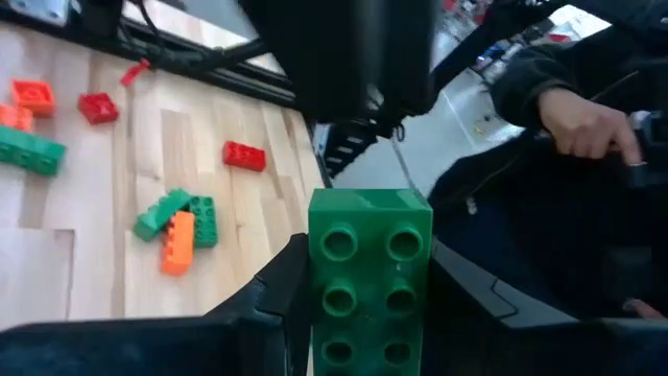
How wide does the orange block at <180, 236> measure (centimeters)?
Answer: About 3.0 centimeters.
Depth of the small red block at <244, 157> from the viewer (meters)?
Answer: About 0.513 meters.
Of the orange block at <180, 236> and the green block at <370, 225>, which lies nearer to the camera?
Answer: The green block.
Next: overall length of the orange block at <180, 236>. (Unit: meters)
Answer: About 0.072 meters.
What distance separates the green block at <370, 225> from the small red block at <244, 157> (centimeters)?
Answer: About 45.7 centimeters.
